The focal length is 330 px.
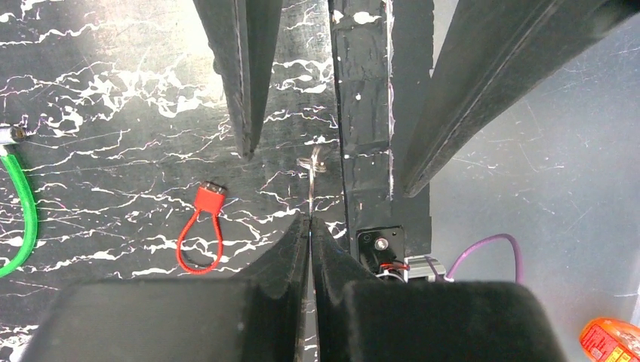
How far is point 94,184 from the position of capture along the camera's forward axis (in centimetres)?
41.8

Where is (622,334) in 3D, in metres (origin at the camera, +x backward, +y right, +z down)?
(-0.534, 0.509, 0.248)

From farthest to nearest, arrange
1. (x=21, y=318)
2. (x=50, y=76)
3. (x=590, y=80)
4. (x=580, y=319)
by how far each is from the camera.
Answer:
(x=580, y=319) → (x=21, y=318) → (x=590, y=80) → (x=50, y=76)

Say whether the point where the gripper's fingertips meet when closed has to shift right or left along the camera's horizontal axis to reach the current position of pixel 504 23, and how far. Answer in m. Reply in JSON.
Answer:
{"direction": "right", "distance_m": 0.047}

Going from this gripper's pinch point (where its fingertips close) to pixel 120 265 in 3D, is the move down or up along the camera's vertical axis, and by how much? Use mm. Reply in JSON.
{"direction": "down", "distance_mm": 98}

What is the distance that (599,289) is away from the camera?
556 mm

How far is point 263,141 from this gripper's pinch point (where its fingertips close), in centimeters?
28.4

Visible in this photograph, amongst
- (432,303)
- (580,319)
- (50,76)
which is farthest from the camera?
(580,319)

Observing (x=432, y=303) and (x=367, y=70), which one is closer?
(x=432, y=303)

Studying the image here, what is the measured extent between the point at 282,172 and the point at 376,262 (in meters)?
0.201

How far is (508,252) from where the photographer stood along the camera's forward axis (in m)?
0.511

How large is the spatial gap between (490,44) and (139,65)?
397 mm

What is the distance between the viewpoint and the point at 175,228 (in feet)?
1.473

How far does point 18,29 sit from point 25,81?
0.179 ft

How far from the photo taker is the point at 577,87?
0.427m

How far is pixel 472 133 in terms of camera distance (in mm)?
96

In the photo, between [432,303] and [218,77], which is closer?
[432,303]

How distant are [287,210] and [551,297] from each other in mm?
482

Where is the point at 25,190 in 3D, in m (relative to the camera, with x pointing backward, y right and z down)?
(-0.402, -0.360, 0.008)

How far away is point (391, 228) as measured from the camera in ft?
1.561

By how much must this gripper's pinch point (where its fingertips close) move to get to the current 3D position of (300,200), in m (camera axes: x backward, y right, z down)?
(-0.300, -0.016, 0.004)

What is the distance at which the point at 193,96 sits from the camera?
0.391 m

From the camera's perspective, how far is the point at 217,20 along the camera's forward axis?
0.269 ft

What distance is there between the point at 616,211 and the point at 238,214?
578 mm

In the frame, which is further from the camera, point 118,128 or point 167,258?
point 167,258

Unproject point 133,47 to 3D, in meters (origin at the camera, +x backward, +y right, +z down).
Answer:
(-0.367, -0.205, -0.155)

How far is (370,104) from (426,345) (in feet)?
1.330
